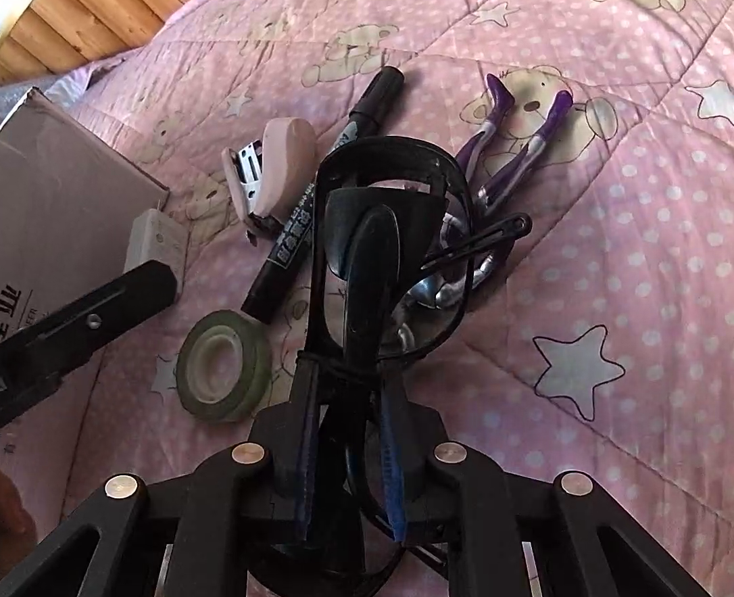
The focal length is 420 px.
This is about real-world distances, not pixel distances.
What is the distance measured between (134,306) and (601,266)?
15.6cm

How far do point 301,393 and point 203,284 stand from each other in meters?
0.12

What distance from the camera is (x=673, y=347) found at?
9.8 cm

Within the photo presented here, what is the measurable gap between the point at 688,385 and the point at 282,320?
14.7 cm

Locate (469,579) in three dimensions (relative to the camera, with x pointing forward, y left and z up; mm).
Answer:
(50, -16, -42)

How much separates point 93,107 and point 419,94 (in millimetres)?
545

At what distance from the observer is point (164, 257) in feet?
0.66

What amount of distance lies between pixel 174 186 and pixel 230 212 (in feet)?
0.25

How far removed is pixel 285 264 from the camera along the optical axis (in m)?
0.17

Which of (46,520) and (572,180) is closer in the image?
(572,180)

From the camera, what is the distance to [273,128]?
182 mm

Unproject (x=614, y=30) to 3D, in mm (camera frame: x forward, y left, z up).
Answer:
(141, -121, 123)

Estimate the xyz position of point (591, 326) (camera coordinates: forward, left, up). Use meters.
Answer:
(0.113, -0.068, -0.010)

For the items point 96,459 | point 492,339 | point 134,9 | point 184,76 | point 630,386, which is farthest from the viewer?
point 134,9

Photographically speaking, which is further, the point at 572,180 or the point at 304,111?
the point at 304,111

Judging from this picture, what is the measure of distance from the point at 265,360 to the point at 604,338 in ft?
0.40

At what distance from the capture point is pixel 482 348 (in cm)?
12.7

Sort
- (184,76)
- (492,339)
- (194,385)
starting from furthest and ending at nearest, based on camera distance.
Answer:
(184,76), (194,385), (492,339)

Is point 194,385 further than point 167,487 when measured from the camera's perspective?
Yes

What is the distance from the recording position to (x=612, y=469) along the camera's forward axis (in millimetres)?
95

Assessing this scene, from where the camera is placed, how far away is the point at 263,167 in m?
0.18

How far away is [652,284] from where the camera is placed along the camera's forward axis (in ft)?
0.35

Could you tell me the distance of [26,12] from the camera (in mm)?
385
